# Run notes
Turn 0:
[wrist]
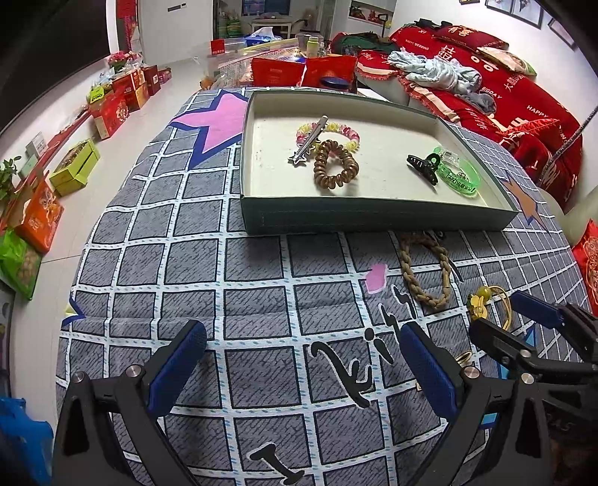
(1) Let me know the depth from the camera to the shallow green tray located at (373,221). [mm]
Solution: 158
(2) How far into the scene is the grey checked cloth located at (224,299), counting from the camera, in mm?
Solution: 131
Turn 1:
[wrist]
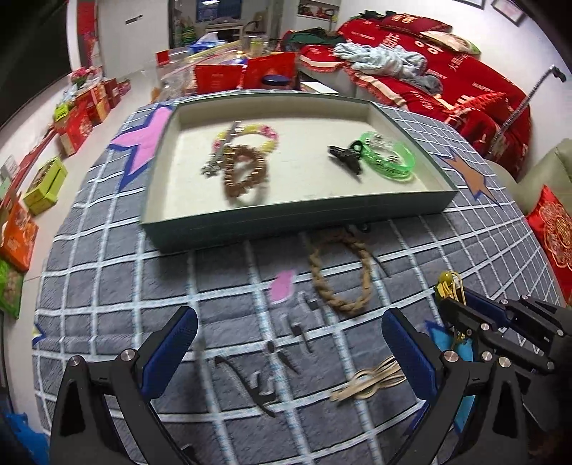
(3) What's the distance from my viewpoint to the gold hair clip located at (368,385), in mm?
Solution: 108
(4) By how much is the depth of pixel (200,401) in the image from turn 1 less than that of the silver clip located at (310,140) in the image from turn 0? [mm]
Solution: 104
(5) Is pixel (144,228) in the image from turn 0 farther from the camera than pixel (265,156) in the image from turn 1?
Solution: no
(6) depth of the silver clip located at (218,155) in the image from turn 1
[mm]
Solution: 188
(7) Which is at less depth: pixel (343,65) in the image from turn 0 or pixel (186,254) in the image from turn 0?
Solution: pixel (186,254) in the image from turn 0
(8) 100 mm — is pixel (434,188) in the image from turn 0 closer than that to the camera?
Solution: no
